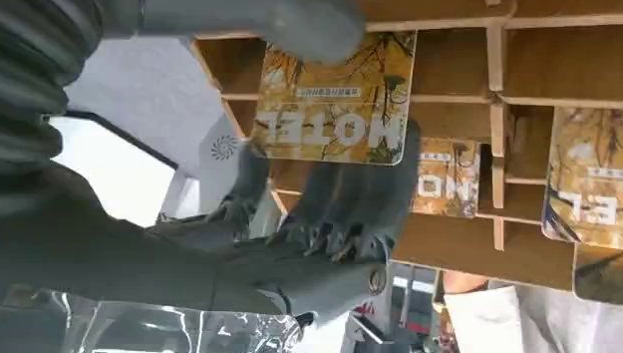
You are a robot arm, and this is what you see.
* **depth of the yellow hotel card at (337, 102) (inches):** 5.1
* **camera depth of the point at (505, 21) (inches):** 3.9
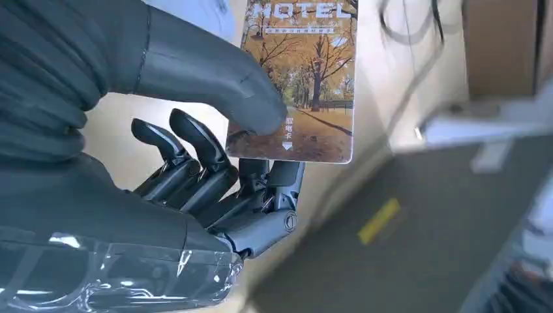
* **depth of the point at (409, 295) (inches):** 8.9
* **camera depth of the point at (222, 128) (inches):** 12.0
